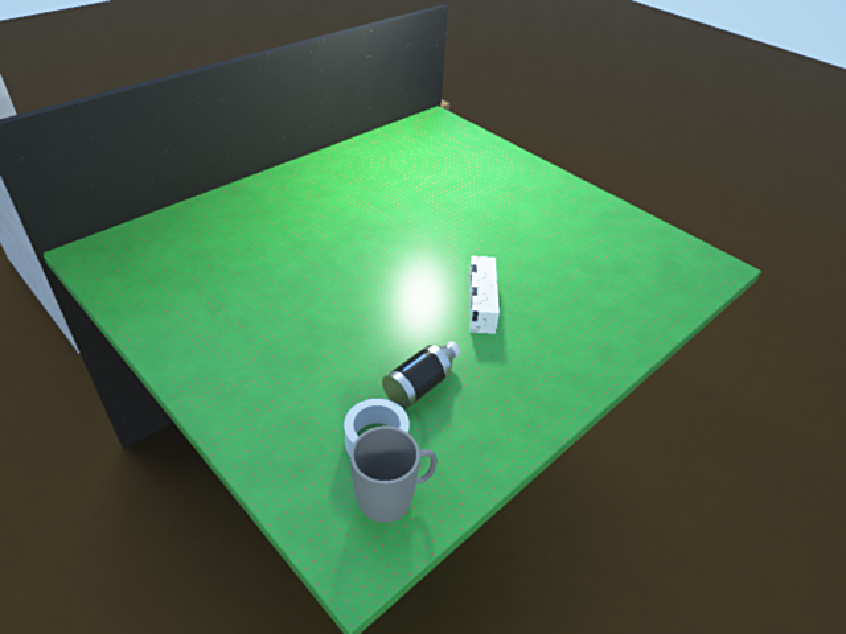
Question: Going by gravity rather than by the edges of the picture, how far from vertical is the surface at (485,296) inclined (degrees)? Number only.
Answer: 90

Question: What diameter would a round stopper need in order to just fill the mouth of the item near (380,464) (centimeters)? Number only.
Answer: 8.9

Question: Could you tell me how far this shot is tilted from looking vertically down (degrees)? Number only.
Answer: 47

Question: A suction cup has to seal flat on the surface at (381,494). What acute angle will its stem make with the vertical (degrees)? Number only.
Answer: 89

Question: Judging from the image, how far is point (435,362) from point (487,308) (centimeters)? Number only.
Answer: 18.5

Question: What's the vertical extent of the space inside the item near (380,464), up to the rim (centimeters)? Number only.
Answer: 11.4

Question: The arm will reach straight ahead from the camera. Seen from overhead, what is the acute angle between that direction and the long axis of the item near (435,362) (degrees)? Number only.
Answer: 41

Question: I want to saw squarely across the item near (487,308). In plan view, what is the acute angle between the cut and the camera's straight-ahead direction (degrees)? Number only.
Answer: 88

